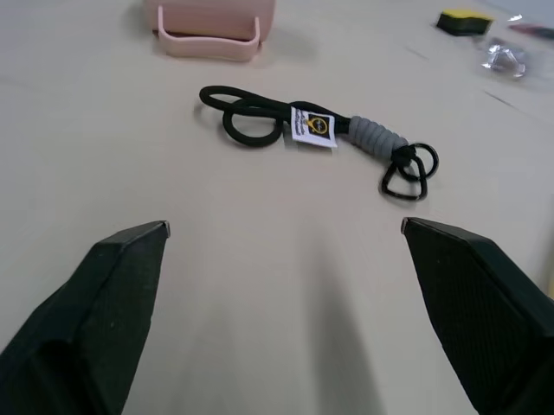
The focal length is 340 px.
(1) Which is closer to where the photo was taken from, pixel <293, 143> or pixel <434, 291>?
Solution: pixel <434, 291>
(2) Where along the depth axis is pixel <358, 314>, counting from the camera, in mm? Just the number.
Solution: 140
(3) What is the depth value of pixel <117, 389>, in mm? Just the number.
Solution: 66
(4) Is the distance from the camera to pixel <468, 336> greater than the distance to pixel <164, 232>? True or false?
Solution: False
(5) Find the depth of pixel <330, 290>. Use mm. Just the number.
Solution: 146
